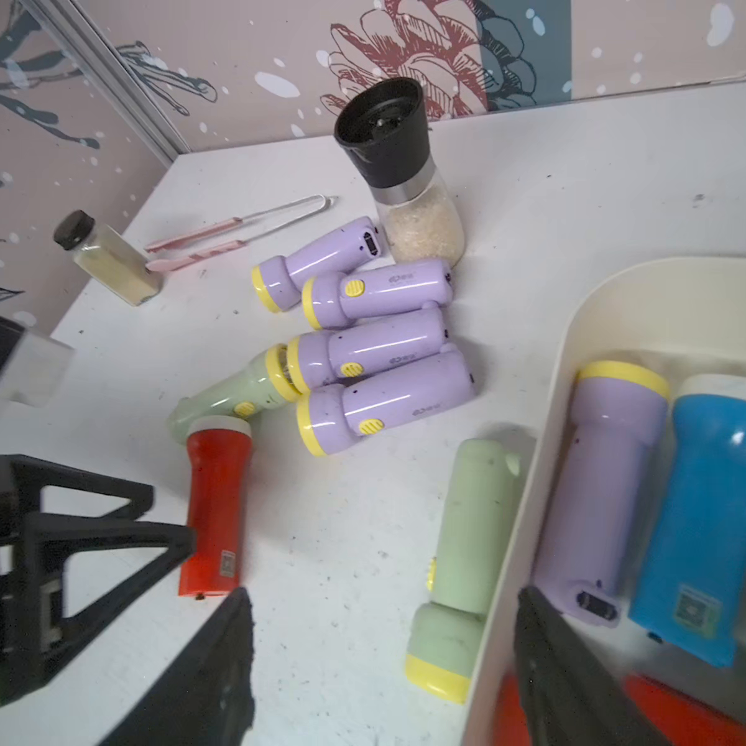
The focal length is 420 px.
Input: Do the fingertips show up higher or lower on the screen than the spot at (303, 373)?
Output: In the picture, the fingertips appear lower than the spot at (303, 373).
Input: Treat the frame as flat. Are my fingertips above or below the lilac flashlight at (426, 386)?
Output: The fingertips appear below the lilac flashlight at (426, 386) in the frame.
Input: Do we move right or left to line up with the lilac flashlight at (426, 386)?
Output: I'm going with right.
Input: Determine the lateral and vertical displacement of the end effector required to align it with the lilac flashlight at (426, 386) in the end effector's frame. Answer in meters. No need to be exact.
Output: Move the gripper 0.03 meters right and 0.05 meters down.
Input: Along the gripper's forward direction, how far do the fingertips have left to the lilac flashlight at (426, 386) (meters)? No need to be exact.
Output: That'd be 0.18 meters.
